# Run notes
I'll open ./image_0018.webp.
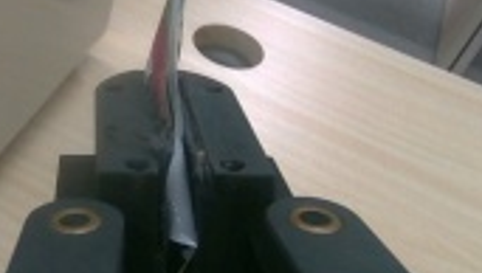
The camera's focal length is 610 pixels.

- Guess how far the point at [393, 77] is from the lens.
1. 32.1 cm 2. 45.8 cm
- 2
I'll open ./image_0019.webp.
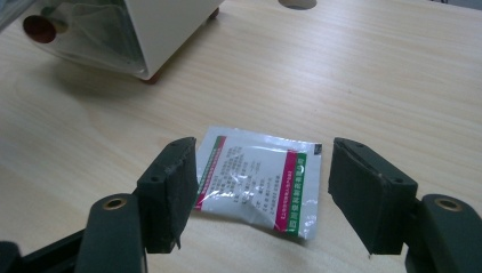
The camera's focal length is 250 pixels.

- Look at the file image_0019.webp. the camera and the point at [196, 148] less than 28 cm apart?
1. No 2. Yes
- 2
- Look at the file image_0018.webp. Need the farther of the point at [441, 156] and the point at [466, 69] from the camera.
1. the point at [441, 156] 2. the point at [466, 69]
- 2
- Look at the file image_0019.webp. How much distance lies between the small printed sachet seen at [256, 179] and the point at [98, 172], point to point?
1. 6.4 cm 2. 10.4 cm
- 2
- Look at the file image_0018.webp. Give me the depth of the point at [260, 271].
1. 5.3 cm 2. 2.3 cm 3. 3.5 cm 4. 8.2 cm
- 4
